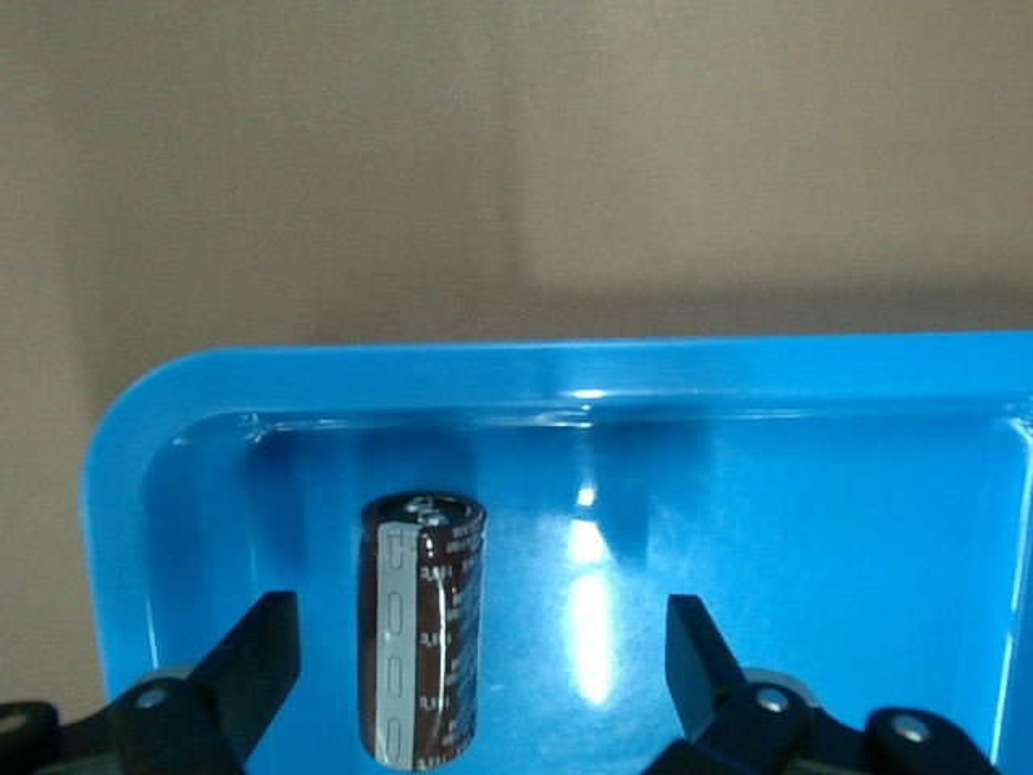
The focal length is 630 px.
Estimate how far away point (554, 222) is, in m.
0.157
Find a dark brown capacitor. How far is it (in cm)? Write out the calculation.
Location: (423, 632)
Opposite edges: (359, 628), (478, 634)
Apparent size = √((478 - 359)² + (634 - 628)²) = 119 px
True size ≈ 2.9 cm
Depth = focal length × true size / apparent size = 630 × 2.9 / 119 = 15.4 cm
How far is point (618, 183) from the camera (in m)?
0.156
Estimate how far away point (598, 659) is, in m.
0.178
